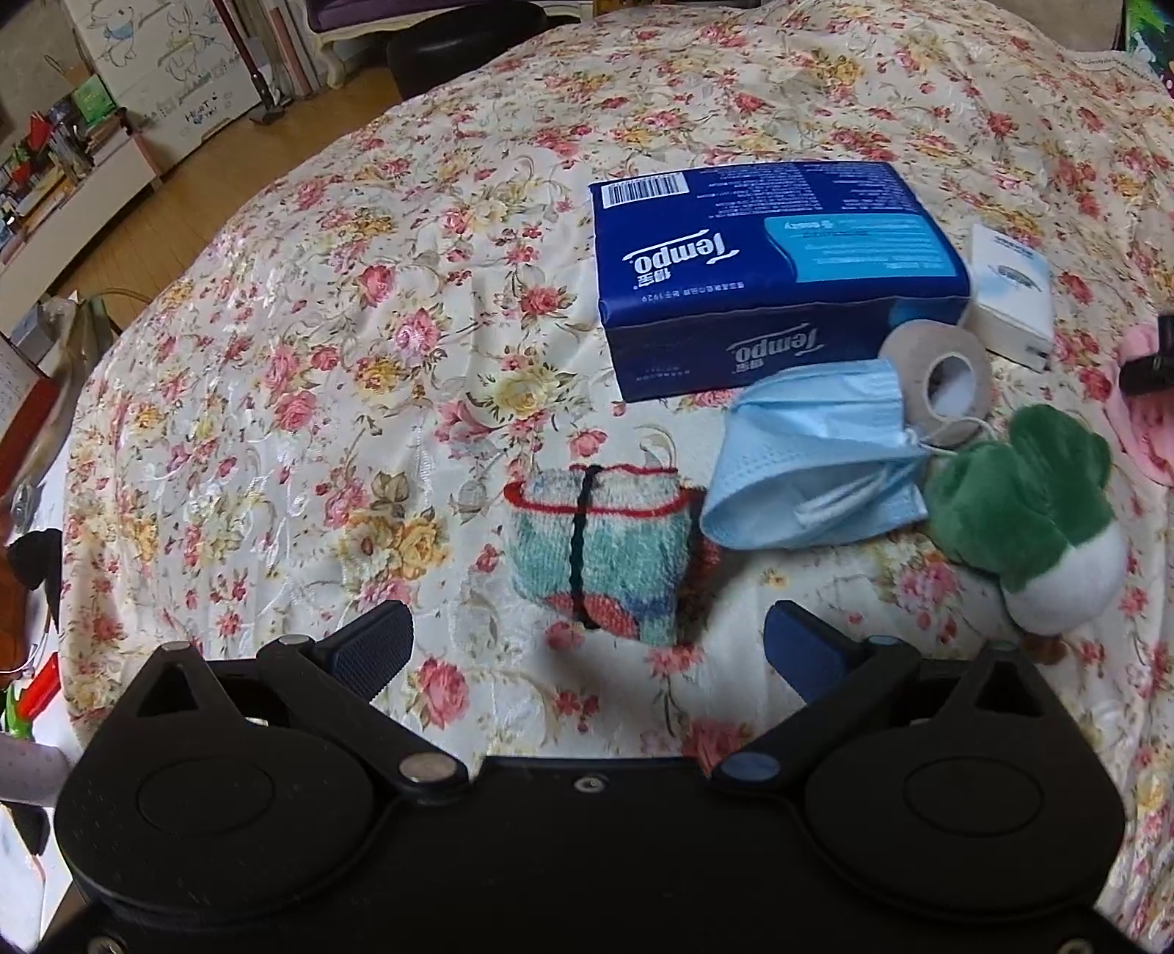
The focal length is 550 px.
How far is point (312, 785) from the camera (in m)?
0.051
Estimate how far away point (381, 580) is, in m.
0.210
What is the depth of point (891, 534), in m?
0.183
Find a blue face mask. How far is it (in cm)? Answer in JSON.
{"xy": [815, 470], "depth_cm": 14.9}
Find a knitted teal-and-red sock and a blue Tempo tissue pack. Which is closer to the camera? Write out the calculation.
Knitted teal-and-red sock: pixel (601, 550), depth ≈ 15.6 cm
Blue Tempo tissue pack: pixel (770, 272), depth ≈ 18.1 cm
Depths: 15.6 < 18.1
Answer: knitted teal-and-red sock
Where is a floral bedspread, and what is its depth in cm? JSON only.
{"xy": [330, 352], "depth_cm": 26.3}
